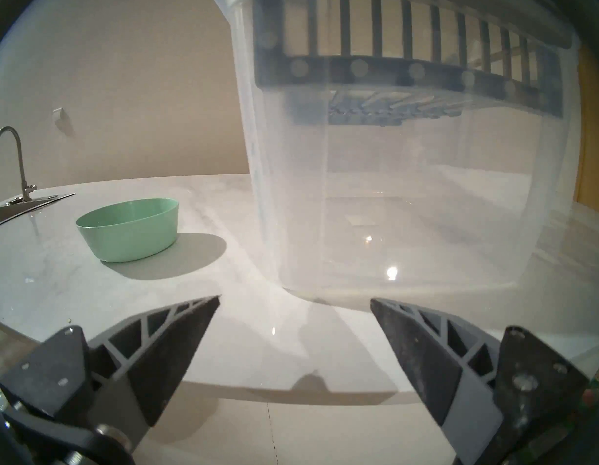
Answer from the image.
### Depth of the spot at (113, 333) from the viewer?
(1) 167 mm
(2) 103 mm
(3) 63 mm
(3) 63 mm

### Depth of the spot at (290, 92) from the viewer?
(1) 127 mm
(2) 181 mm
(1) 127 mm

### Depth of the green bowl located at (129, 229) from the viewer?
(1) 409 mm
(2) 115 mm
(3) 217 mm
(3) 217 mm

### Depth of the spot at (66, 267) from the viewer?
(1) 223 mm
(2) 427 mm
(1) 223 mm

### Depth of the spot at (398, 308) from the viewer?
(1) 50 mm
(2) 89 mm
(2) 89 mm

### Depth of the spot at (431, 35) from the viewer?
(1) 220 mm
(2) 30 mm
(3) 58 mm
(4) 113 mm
(4) 113 mm

